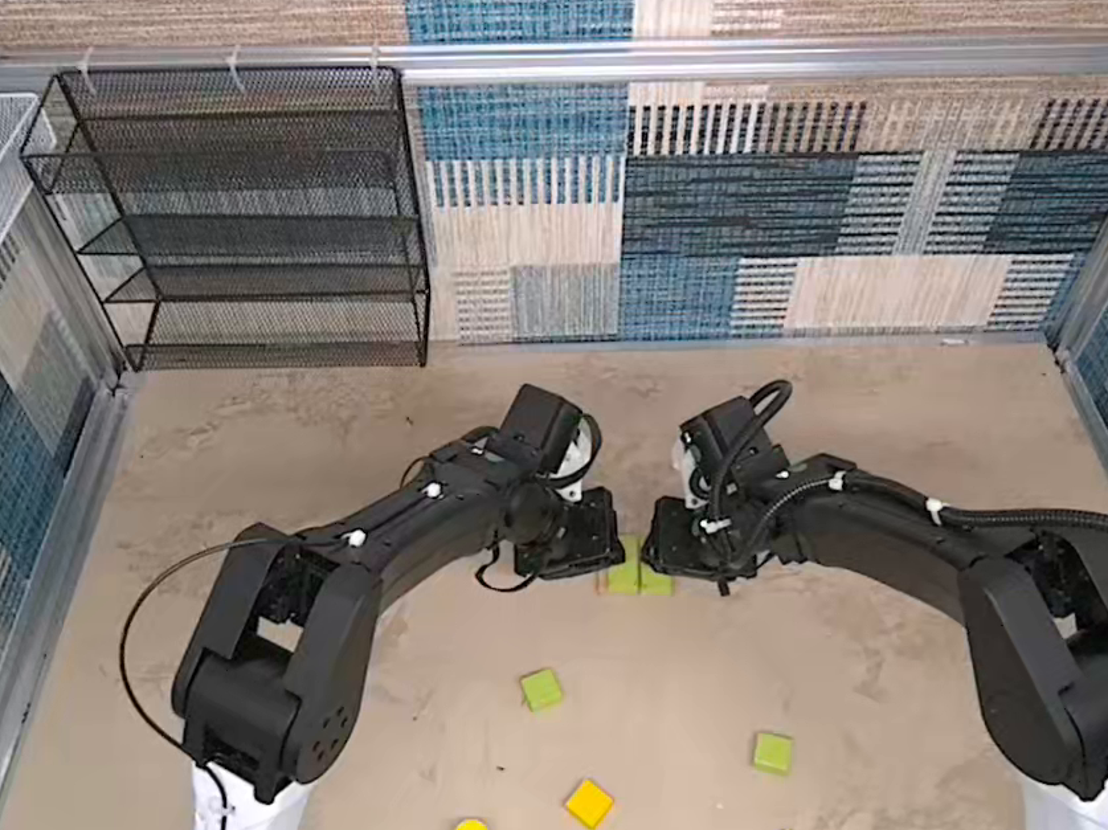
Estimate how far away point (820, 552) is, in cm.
72.2
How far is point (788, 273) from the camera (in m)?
1.204
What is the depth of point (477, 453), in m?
0.770
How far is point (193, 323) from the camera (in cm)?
122.1
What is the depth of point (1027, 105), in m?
1.029
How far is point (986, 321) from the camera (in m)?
1.257
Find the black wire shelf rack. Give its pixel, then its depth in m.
(221, 221), 1.126 m
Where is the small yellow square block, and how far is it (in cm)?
(589, 804), 87.3 cm
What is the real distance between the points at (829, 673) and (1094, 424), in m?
0.521
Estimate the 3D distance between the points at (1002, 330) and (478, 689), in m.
0.802
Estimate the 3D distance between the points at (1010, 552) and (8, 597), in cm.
96.3
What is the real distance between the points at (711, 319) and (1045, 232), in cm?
39.1
